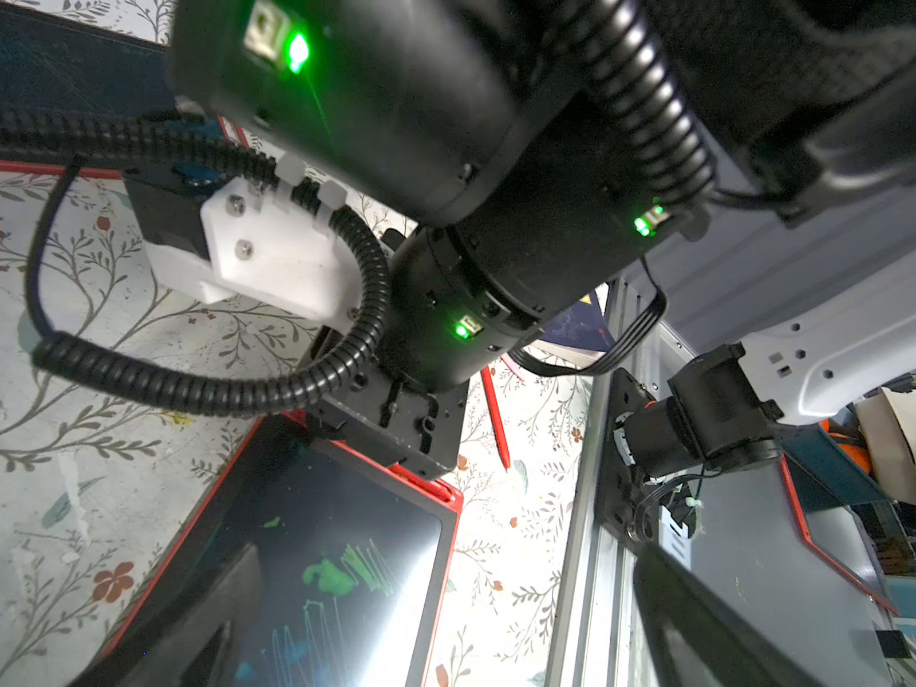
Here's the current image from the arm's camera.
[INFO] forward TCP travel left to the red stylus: 177 millimeters
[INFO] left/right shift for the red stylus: right: 48 millimeters
